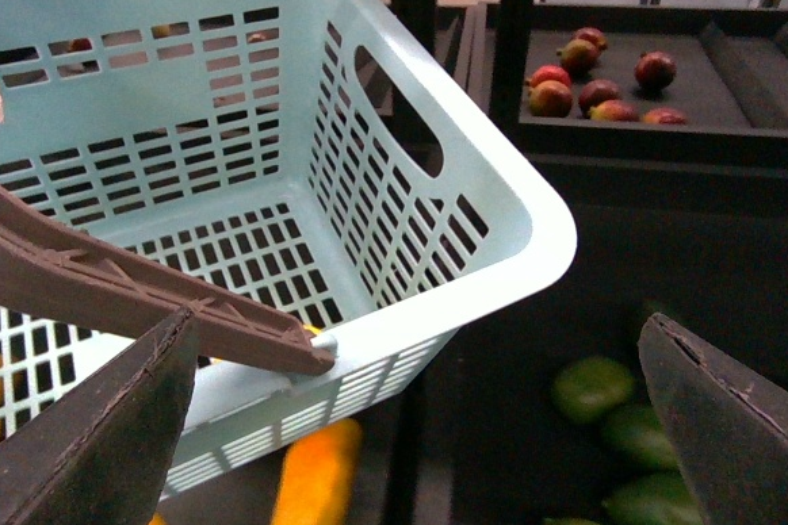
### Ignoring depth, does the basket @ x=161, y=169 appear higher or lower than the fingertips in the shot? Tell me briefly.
In the shot, the basket @ x=161, y=169 appears higher than the fingertips.

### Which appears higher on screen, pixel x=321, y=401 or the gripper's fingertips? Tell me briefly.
The gripper's fingertips are higher in the frame.

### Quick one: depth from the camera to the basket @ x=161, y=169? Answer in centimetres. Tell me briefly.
Looks like 44.7 cm.

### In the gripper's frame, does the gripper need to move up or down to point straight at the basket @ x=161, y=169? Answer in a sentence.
Go down.

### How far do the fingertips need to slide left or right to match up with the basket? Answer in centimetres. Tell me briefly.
Close to 18.6 cm left.

